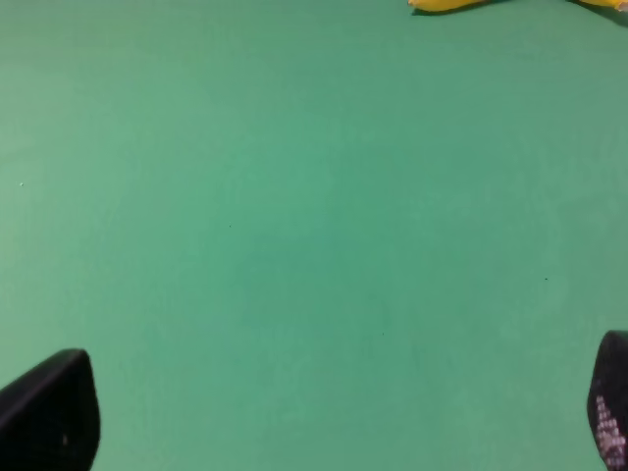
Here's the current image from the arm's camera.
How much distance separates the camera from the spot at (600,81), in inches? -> about 19.3 in
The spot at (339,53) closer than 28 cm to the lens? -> no
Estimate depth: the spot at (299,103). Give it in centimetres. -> about 48.5 cm
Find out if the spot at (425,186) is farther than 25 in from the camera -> no
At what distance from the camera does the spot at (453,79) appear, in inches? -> about 19.5 in
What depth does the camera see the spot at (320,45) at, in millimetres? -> about 522 mm
